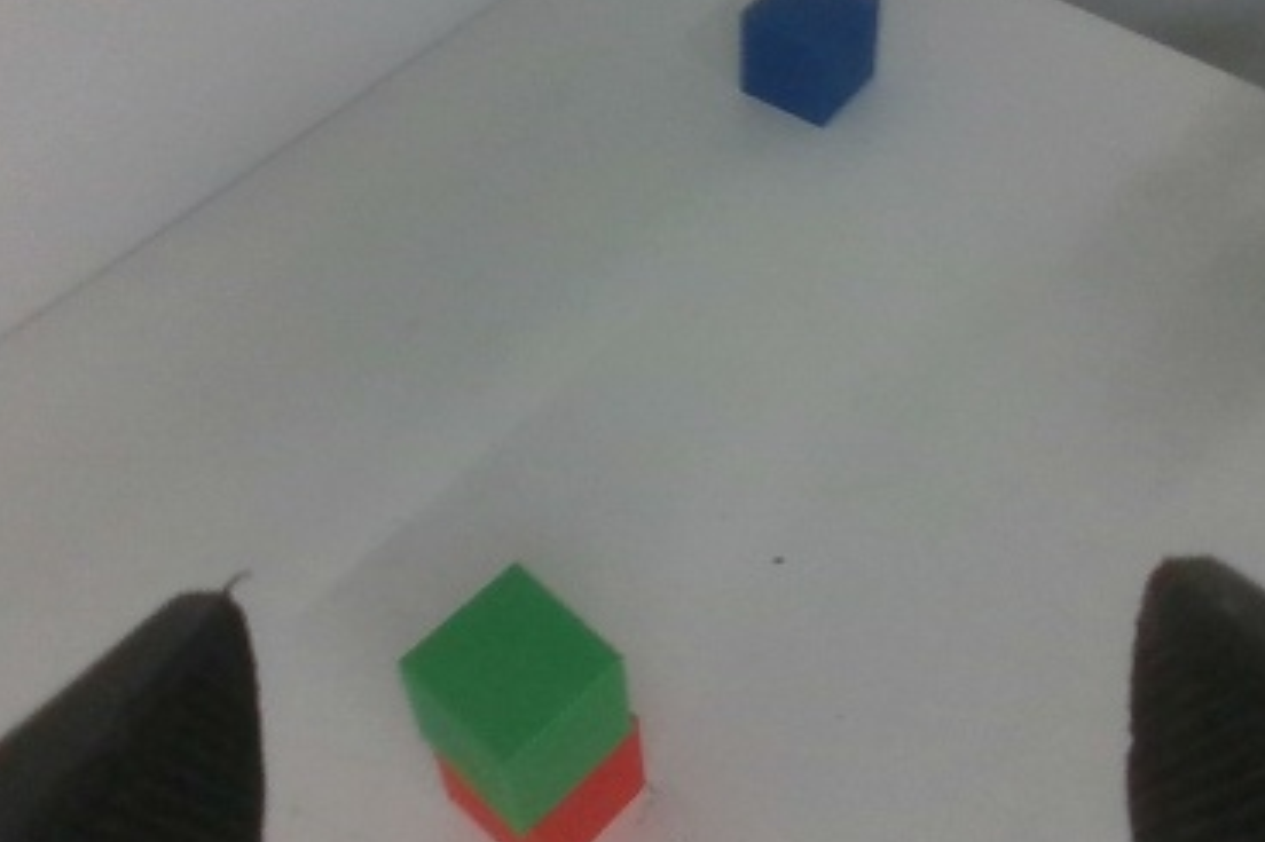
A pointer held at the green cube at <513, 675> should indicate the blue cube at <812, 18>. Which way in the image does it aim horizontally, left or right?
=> right
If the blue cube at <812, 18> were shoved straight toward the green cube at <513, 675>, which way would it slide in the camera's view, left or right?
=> left
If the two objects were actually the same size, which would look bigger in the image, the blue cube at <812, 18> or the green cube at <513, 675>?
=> the green cube
